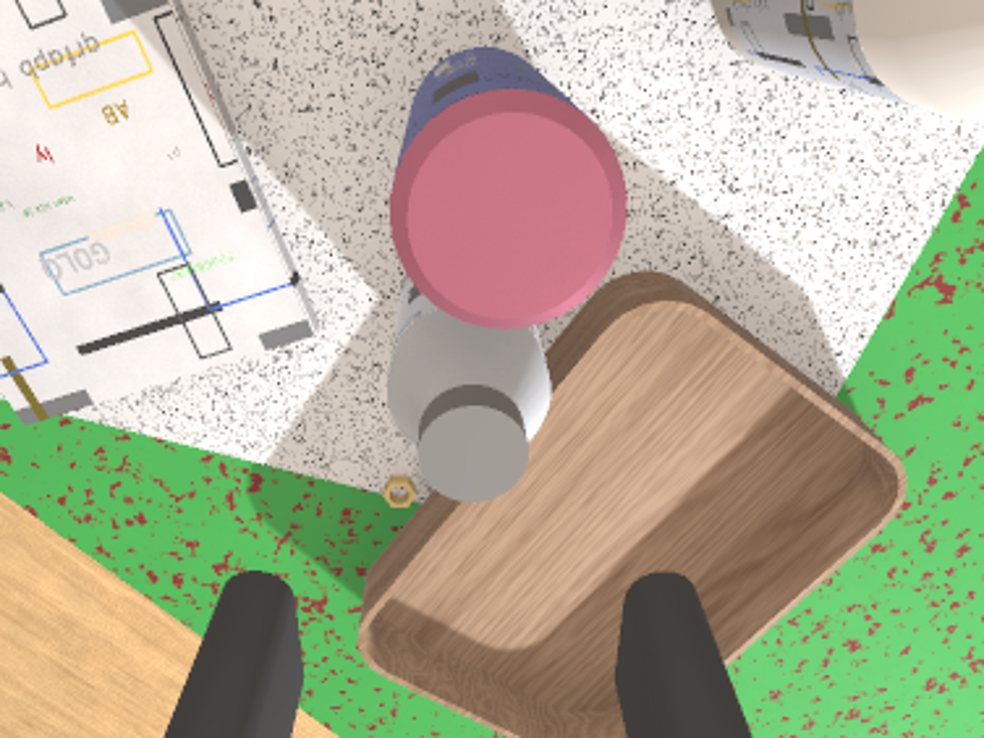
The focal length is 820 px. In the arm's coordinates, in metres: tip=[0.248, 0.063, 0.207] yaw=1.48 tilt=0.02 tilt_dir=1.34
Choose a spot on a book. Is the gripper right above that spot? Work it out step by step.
Book: at (19, 95)
Where the gripper would land: (447, 216)
Offset right in the picture ≈ -0.143 m
Offset up in the picture ≈ 0.042 m
Picture right, in the arm's axes = (cos(yaw), sin(yaw)) = (cos(1.48), sin(1.48)) = (0.091, 0.996)
Picture up, in the arm's axes = (-sin(yaw), cos(yaw)) = (-0.996, 0.091)
Move = offset right · picture right + offset up · picture up = -0.143 · (0.091, 0.996) + 0.042 · (-0.996, 0.091) = (-0.055, -0.139) m
New position = tip + move = (0.248, 0.063) + (-0.055, -0.139) = (0.193, -0.076) m
Distance to move = √((-0.055)² + (-0.139)²) = 0.149 m
Lined up (within 0.02 m)? 0.149 ≥ 0.02, so no
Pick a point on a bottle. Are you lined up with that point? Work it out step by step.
Bottle: at (464, 396)
Where the gripper would land: (447, 216)
Offset right in the picture ≈ 0.004 m
Offset up in the picture ≈ -0.019 m
Picture right, in the arm's axes = (cos(yaw), sin(yaw)) = (cos(1.48), sin(1.48)) = (0.091, 0.996)
Picture up, in the arm's axes = (-sin(yaw), cos(yaw)) = (-0.996, 0.091)
Move = offset right · picture right + offset up · picture up = 0.004 · (0.091, 0.996) + (-0.019) · (-0.996, 0.091) = (0.019, 0.002) m
New position = tip + move = (0.248, 0.063) + (0.019, 0.002) = (0.267, 0.065) m
Distance to move = √(0.019² + 0.002²) = 0.019 m
Lined up (within 0.02 m)? 0.019 < 0.02, so yes
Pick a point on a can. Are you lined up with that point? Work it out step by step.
Can: at (503, 194)
Where the gripper would land: (447, 216)
Offset right in the picture ≈ 0.012 m
Offset up in the picture ≈ 0.038 m
Picture right, in the arm's axes = (cos(yaw), sin(yaw)) = (cos(1.48), sin(1.48)) = (0.091, 0.996)
Picture up, in the arm's axes = (-sin(yaw), cos(yaw)) = (-0.996, 0.091)
Move = offset right · picture right + offset up · picture up = 0.012 · (0.091, 0.996) + 0.038 · (-0.996, 0.091) = (-0.037, 0.015) m
New position = tip + move = (0.248, 0.063) + (-0.037, 0.015) = (0.211, 0.078) m
Distance to move = √((-0.037)² + 0.015²) = 0.040 m
Lined up (within 0.02 m)? 0.040 ≥ 0.02, so no
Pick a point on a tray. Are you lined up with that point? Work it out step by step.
Tray: at (624, 509)
Where the gripper would land: (447, 216)
Offset right in the picture ≈ 0.080 m
Offset up in the picture ≈ -0.131 m
Picture right, in the arm's axes = (cos(yaw), sin(yaw)) = (cos(1.48), sin(1.48)) = (0.091, 0.996)
Picture up, in the arm's axes = (-sin(yaw), cos(yaw)) = (-0.996, 0.091)
Move = offset right · picture right + offset up · picture up = 0.080 · (0.091, 0.996) + (-0.131) · (-0.996, 0.091) = (0.138, 0.068) m
New position = tip + move = (0.248, 0.063) + (0.138, 0.068) = (0.386, 0.131) m
Distance to move = √(0.138² + 0.068²) = 0.154 m
Lined up (within 0.02 m)? 0.154 ≥ 0.02, so no
